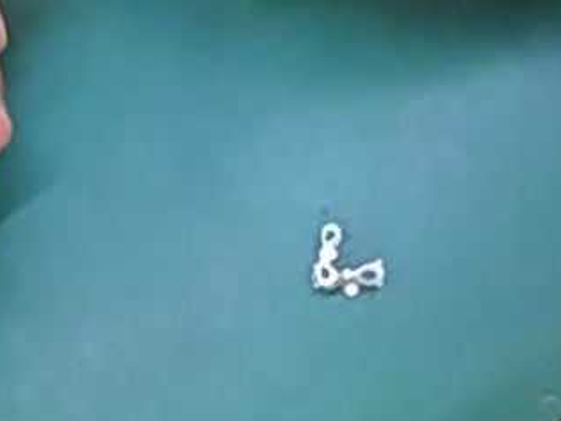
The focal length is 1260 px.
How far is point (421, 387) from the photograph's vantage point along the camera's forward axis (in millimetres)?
238

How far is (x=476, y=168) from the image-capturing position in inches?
9.67

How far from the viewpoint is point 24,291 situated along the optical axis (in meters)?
0.24

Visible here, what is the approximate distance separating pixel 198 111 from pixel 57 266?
1.60 inches

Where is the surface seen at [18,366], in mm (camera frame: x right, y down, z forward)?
(-49, 29, 233)

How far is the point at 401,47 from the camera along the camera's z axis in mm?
250

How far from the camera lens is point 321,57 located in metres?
0.25

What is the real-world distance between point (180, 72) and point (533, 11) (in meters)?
0.07

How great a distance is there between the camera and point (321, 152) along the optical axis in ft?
0.81

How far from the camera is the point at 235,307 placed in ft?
0.78

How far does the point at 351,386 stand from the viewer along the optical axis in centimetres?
23.7

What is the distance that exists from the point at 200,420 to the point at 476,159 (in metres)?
0.07

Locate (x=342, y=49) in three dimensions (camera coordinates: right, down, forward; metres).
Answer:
(0.012, -0.032, 0.249)

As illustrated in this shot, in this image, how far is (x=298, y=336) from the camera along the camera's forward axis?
0.780 feet

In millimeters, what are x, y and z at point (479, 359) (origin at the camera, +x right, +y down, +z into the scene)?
(37, 28, 239)

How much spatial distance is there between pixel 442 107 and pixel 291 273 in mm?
44

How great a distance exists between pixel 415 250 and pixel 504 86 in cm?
3.7

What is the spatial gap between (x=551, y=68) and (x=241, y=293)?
0.07 metres
